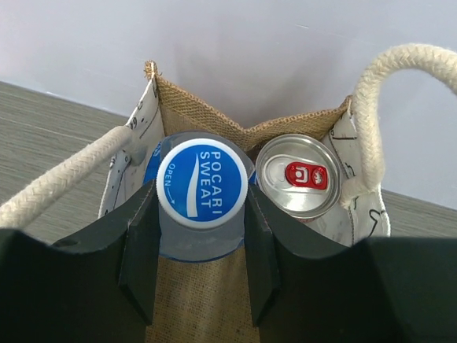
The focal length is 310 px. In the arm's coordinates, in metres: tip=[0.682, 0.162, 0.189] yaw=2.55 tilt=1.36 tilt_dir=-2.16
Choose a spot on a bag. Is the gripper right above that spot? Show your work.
Bag: at (202, 297)
Where the gripper would land: (203, 190)
Gap right in the image ~ 0.001 m
Gap up in the image ~ -0.040 m
Image right, in the arm's axes = (cos(yaw), sin(yaw)) = (cos(2.55), sin(2.55)) = (-0.830, 0.558)
Image up, in the arm's axes = (-sin(yaw), cos(yaw)) = (-0.558, -0.830)
Move = gap right * image right + gap up * image up = 0.001 * (-0.830, 0.558) + (-0.040) * (-0.558, -0.830) = (0.021, 0.034) m
New position = tip + move = (0.682, 0.162) + (0.021, 0.034) = (0.703, 0.196) m
Length of the move = sqrt(0.021**2 + 0.034**2) = 0.040 m
Lined up (within 0.02 m)? 0.040 >= 0.02, so no
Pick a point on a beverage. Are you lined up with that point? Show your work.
Beverage: at (298, 171)
Where the gripper would land: (203, 190)
Gap right in the image ~ 0.053 m
Gap up in the image ~ 0.019 m
Image right, in the arm's axes = (cos(yaw), sin(yaw)) = (cos(2.55), sin(2.55)) = (-0.830, 0.558)
Image up, in the arm's axes = (-sin(yaw), cos(yaw)) = (-0.558, -0.830)
Move = gap right * image right + gap up * image up = 0.053 * (-0.830, 0.558) + 0.019 * (-0.558, -0.830) = (-0.055, 0.014) m
New position = tip + move = (0.682, 0.162) + (-0.055, 0.014) = (0.627, 0.176) m
Length of the move = sqrt((-0.055)**2 + 0.014**2) = 0.057 m
Lined up (within 0.02 m)? 0.057 >= 0.02, so no
